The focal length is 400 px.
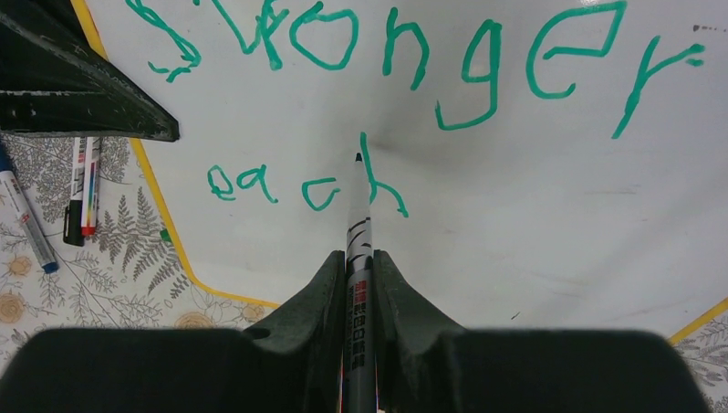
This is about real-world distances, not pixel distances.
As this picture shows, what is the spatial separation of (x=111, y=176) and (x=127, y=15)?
232 millimetres

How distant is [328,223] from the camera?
0.788 ft

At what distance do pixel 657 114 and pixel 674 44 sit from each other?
2.8cm

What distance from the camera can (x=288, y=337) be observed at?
7.2 centimetres

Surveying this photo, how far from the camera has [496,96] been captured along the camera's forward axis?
16.9 cm

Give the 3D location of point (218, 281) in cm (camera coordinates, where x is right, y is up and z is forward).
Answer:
(-11.5, -5.9, 30.8)

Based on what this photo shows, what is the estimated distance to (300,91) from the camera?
181 millimetres

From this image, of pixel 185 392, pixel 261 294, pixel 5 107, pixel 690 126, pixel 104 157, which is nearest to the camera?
pixel 185 392

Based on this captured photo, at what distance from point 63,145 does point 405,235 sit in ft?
1.084

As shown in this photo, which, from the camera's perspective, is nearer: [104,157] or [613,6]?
[613,6]

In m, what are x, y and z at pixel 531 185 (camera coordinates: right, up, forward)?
(0.083, 0.011, 0.195)

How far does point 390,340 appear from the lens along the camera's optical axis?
72 millimetres

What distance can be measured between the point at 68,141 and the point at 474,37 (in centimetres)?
37.2

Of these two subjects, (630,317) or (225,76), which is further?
(630,317)

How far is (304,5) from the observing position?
0.507ft

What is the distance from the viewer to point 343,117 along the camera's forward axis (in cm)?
18.7

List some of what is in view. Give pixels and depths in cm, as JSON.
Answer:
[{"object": "marker", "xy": [358, 202], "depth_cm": 16.3}]

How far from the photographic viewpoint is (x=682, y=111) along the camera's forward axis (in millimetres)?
158
